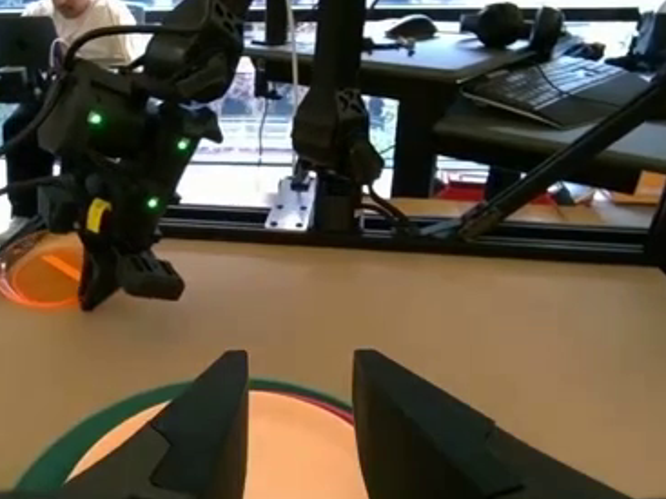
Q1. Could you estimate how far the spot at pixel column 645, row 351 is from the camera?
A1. 54.7 cm

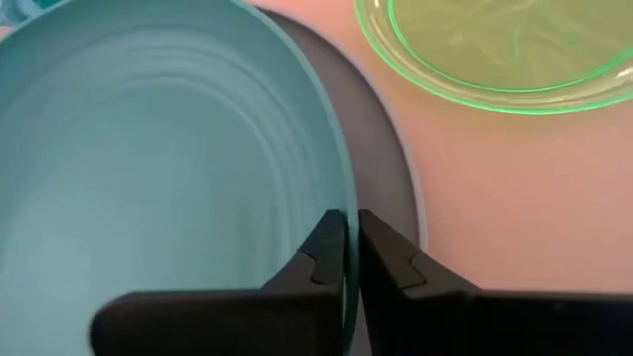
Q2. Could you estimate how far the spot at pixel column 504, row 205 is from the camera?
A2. 13.1 cm

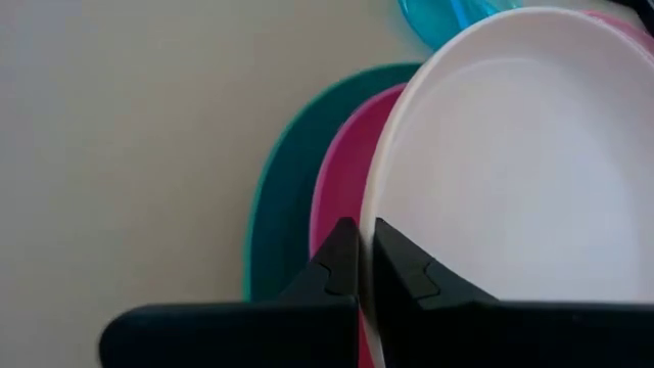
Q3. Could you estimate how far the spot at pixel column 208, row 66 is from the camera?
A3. 21.1 cm

